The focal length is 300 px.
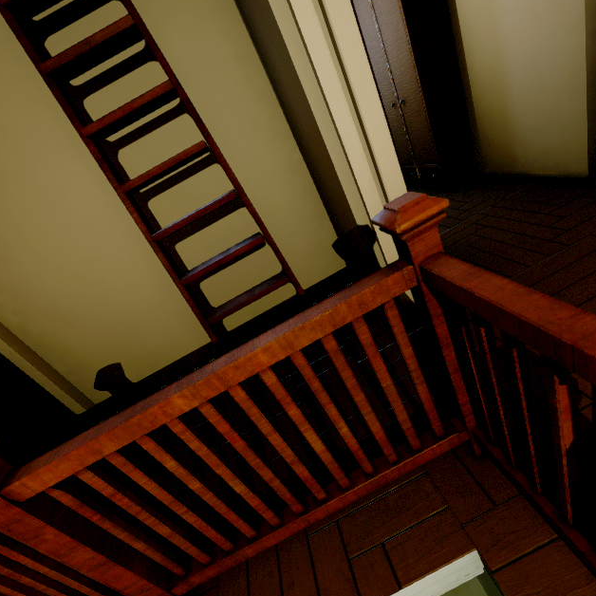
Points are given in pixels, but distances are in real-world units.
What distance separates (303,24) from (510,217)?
7.08ft

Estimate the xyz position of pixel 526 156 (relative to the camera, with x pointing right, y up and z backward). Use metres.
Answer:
(2.18, 1.36, -2.90)

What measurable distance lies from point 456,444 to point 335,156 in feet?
5.03

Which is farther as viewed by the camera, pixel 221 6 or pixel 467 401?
pixel 221 6

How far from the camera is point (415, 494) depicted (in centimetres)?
122

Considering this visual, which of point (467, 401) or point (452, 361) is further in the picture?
point (467, 401)

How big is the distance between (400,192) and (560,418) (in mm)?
1513

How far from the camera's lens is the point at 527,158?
9.52 feet

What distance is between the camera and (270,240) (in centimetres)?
193

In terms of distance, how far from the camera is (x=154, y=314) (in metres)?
2.59

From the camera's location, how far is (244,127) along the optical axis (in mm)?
2185

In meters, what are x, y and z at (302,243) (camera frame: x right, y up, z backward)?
(0.04, 0.47, -2.60)

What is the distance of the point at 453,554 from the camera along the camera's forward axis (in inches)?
40.3

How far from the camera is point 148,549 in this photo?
1.09 m

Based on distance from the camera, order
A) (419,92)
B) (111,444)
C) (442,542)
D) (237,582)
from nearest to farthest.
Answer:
(111,444), (442,542), (237,582), (419,92)

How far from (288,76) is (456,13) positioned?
93.5 inches

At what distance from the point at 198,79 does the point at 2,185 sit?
1.49 metres

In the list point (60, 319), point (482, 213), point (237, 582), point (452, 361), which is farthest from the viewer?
point (482, 213)

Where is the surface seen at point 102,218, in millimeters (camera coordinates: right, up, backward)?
(-1427, 580, -2229)

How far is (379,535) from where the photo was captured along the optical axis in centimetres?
116

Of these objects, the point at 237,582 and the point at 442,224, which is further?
the point at 442,224

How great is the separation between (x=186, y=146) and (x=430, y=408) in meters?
2.22

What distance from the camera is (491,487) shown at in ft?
3.70
